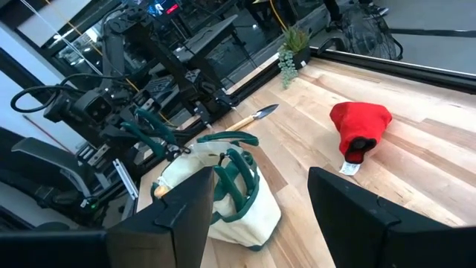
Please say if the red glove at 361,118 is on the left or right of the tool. Right.
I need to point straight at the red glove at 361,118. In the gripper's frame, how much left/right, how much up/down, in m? Right by 0.184 m and down by 0.059 m.
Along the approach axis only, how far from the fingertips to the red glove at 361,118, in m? 0.284 m.
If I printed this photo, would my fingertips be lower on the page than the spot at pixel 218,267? No.
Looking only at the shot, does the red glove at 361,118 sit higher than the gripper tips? Yes.
